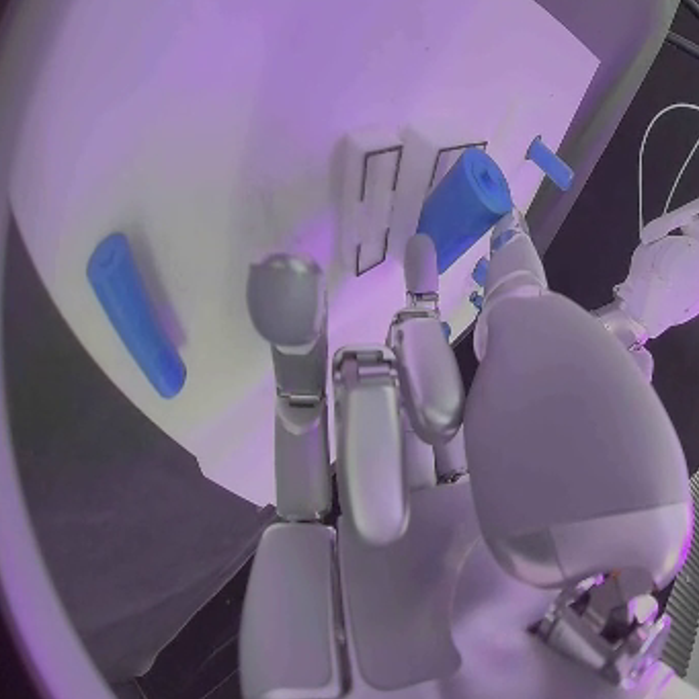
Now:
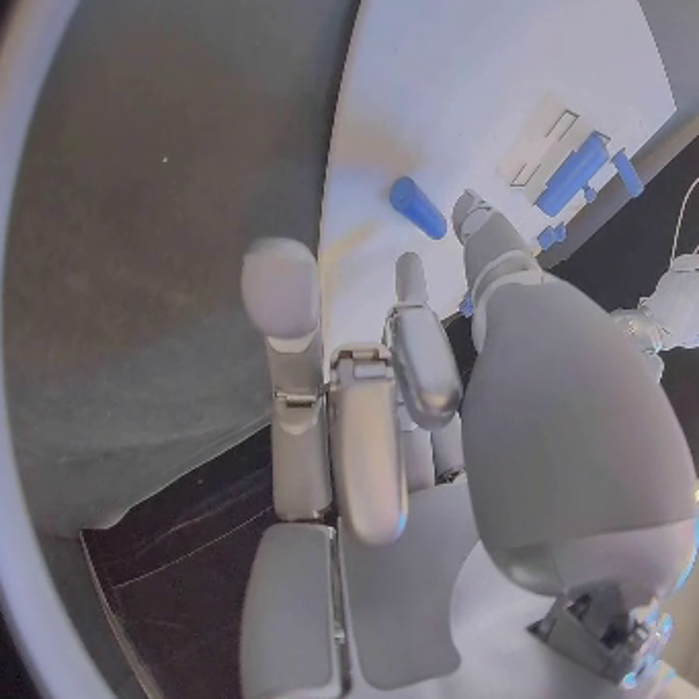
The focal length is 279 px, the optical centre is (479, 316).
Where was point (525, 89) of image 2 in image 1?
[293, 172]
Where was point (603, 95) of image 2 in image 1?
[455, 93]
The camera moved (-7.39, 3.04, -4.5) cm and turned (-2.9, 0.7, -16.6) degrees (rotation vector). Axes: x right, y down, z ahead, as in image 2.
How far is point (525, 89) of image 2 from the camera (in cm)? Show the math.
Match in image 1: (293, 172)
Lens distortion: too large to triangulate
Depth by eye ≈ 12.1 cm
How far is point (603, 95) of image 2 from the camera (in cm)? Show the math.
Match in image 1: (455, 93)
Lens distortion: too large to triangulate
Depth by eye ≈ 16.1 cm
